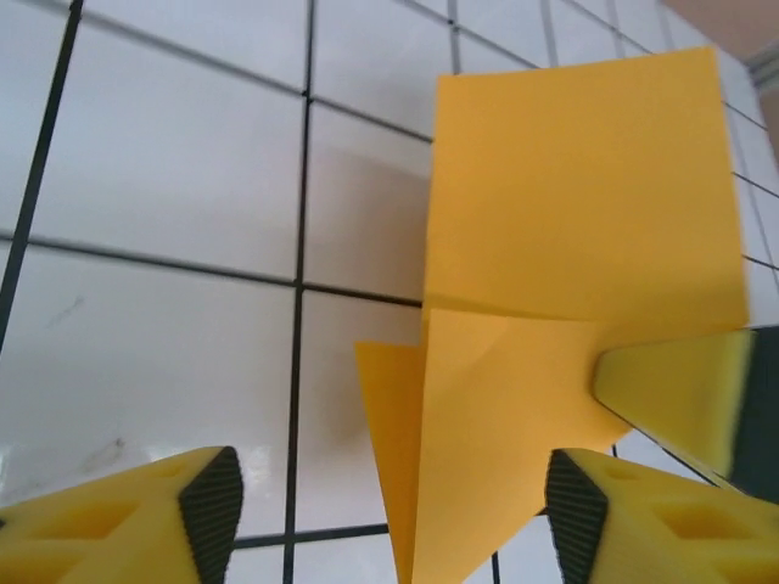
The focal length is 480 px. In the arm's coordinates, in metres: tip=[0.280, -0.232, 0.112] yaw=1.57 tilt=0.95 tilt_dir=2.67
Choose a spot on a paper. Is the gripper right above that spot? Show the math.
Paper: at (582, 228)
Spot straight below the gripper: (241, 470)
Gap right in the picture ≈ 0.076 m
Gap up in the picture ≈ 0.075 m
Picture right, in the arm's axes = (cos(yaw), sin(yaw)) = (cos(1.57), sin(1.57)) = (0.001, 1.000)
Picture up, in the arm's axes = (-sin(yaw), cos(yaw)) = (-1.000, 0.001)
Move = gap right × picture right + gap up × picture up = 0.076 × (0.001, 1.000) + 0.075 × (-1.000, 0.001) = (-0.075, 0.076) m
Goal = tip + move = (0.280, -0.232) + (-0.075, 0.076) = (0.205, -0.156) m
Length of the move = √((-0.075)² + 0.076²) = 0.107 m
Lined up (within 0.02 m)? 0.107 ≥ 0.02, so no
